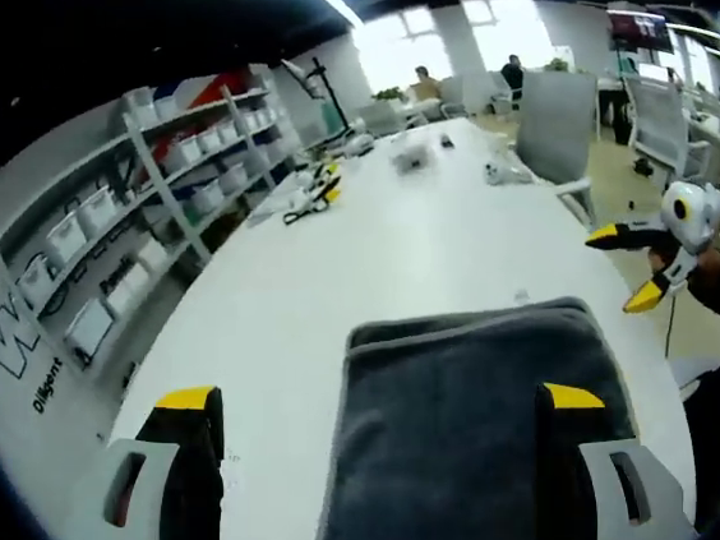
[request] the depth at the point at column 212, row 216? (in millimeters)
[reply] Around 2295 mm
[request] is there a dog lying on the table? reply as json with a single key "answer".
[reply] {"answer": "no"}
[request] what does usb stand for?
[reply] universal serial bus
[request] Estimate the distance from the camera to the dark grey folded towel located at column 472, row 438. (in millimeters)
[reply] Around 218 mm
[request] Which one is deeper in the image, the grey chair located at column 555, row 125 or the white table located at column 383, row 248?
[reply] The grey chair
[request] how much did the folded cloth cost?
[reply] i can't tell its price from the photo.
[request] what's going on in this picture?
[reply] a gripper with yellow-tipped black fingers is over a long white table with a folded dark grey cloth on it, in an office with shelves on the left and people in the background.
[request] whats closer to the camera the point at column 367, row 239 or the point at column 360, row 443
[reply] The point at column 360, row 443
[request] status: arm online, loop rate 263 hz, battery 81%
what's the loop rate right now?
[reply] 263 hz
